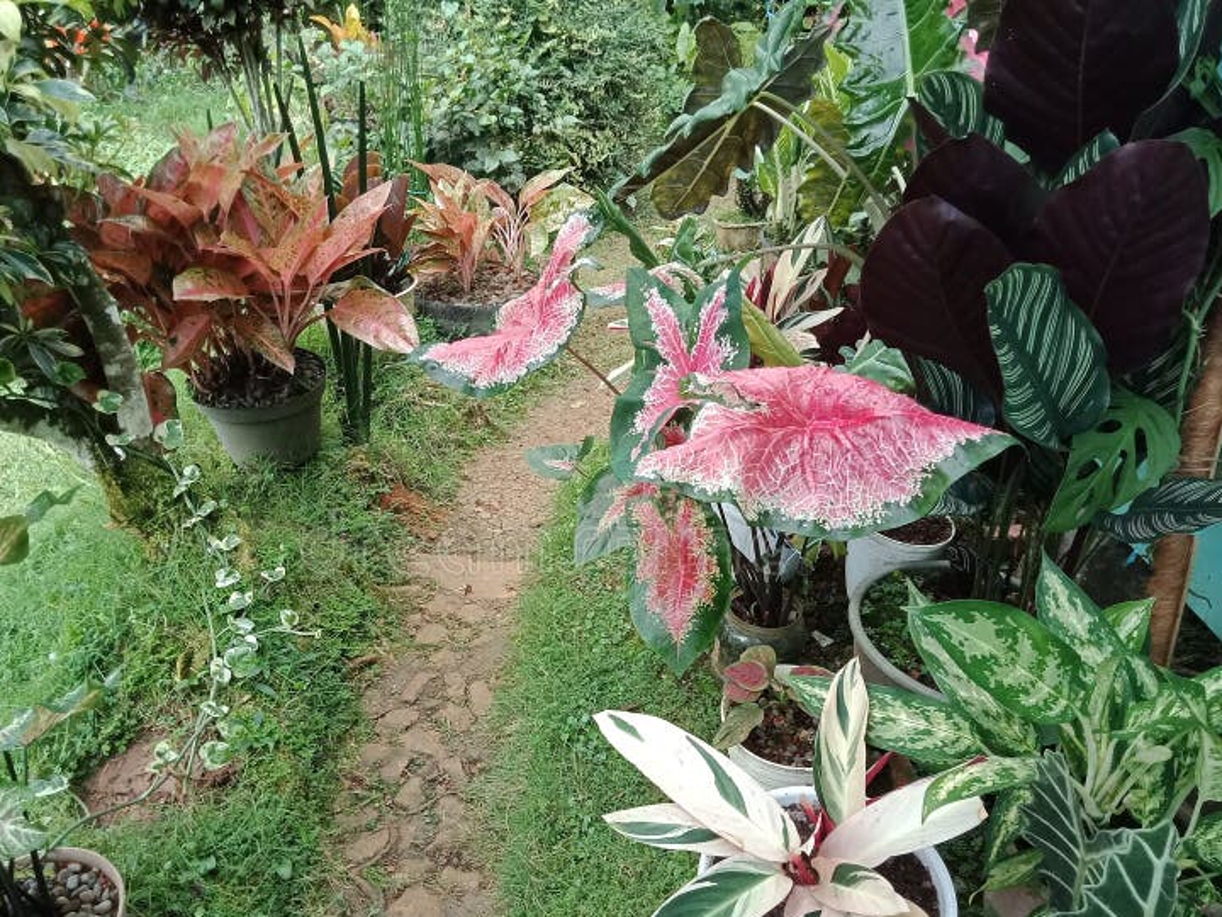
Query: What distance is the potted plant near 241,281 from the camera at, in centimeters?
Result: 206.3 centimeters
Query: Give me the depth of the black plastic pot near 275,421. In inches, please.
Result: 85.7 inches
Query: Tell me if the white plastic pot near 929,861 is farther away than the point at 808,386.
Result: yes
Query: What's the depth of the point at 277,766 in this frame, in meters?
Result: 1.703 meters
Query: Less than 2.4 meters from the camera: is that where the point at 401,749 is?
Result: yes
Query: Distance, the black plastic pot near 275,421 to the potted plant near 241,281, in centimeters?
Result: 26.4 centimeters
